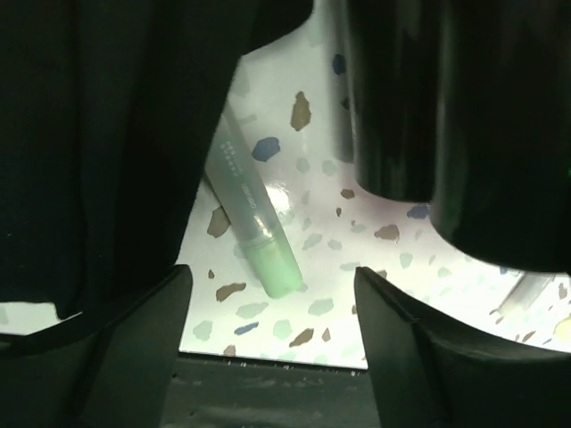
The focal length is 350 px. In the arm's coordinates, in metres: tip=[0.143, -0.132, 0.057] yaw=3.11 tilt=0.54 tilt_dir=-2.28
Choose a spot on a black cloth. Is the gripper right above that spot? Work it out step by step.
Black cloth: at (118, 225)
Going straight down, the gripper lands at: (247, 233)
Offset right in the image ≈ -0.055 m
Offset up in the image ≈ 0.029 m
Image right, in the arm's axes = (cos(yaw), sin(yaw)) = (cos(3.11), sin(3.11)) = (-1.000, 0.032)
Image up, in the arm's axes = (-sin(yaw), cos(yaw)) = (-0.032, -1.000)
Move = offset right × image right + offset up × image up = -0.055 × (-1.000, 0.032) + 0.029 × (-0.032, -1.000) = (0.054, -0.031) m
Target = tip + move = (0.143, -0.132) + (0.054, -0.031) = (0.197, -0.163) m
Distance to move = √(0.054² + (-0.031)²) = 0.062 m
Lined up (within 0.02 m)? 0.062 ≥ 0.02, so no
